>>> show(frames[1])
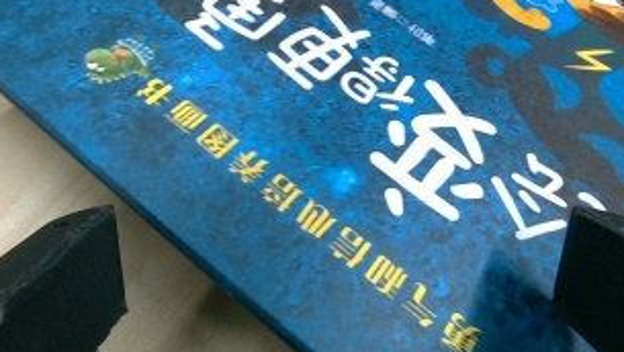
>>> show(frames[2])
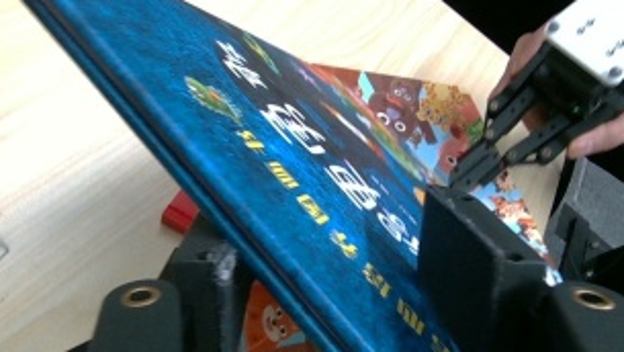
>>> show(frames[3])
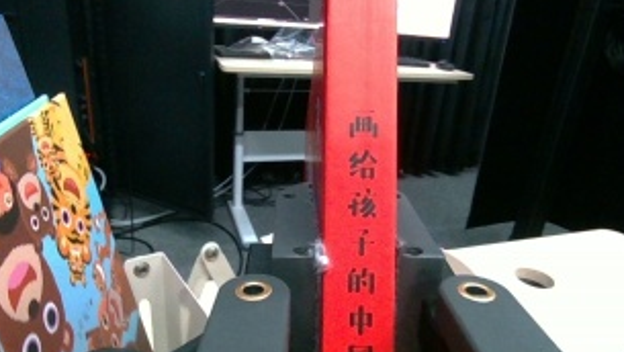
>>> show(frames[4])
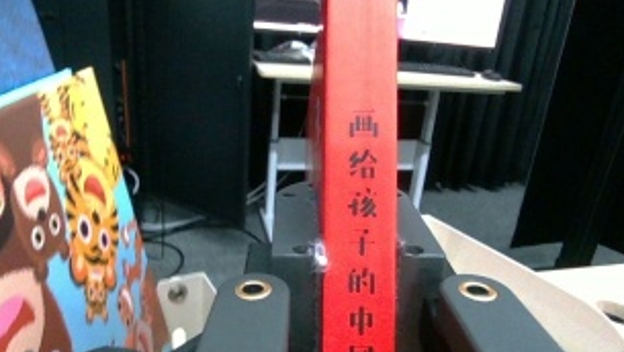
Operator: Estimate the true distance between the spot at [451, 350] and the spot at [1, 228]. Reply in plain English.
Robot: The real-world distance between the spot at [451, 350] and the spot at [1, 228] is approximately 9.9 cm.
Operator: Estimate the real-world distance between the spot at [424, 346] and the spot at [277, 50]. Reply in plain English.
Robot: The actual distance between the spot at [424, 346] and the spot at [277, 50] is close to 173.8 cm.
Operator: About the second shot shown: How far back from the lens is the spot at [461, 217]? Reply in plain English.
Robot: The depth at the spot at [461, 217] is 8.6 cm.
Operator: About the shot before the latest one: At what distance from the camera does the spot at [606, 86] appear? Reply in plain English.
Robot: The depth at the spot at [606, 86] is 163.3 cm.
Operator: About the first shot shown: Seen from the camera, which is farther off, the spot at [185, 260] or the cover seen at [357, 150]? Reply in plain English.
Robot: Depth comparison of the spot at [185, 260] and the cover seen at [357, 150]: the farther is the spot at [185, 260].
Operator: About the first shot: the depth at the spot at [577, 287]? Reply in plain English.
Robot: Along the camera's viewing axis, the spot at [577, 287] is 8.1 cm out.
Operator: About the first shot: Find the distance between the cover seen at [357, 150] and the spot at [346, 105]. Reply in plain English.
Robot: The vector from the cover seen at [357, 150] to the spot at [346, 105] has a length of 1.2 cm.
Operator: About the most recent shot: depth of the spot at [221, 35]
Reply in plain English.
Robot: The depth of the spot at [221, 35] is 163.2 cm.
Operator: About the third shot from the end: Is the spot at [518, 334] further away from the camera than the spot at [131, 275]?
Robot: no
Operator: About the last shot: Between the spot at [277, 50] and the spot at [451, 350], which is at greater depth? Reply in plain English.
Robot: Between the spot at [451, 350] and the spot at [277, 50], the one that lies farther from the camera is the spot at [277, 50].
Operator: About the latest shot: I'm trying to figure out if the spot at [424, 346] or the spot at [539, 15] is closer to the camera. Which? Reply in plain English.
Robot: Of the spot at [424, 346] and the spot at [539, 15], the shallower in depth is the spot at [424, 346].
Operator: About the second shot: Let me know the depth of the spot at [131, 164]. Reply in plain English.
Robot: The estimated depth of the spot at [131, 164] from the camera is 28.6 cm.
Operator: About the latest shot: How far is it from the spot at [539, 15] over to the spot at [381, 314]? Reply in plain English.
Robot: From the spot at [539, 15] to the spot at [381, 314] it is 291.0 cm.
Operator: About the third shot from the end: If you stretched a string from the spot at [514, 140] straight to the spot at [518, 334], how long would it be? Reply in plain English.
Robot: distance from the spot at [514, 140] to the spot at [518, 334] is roughly 43.8 cm
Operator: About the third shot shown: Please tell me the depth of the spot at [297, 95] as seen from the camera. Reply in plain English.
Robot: Measured from the camera, the spot at [297, 95] is 229.4 cm away.
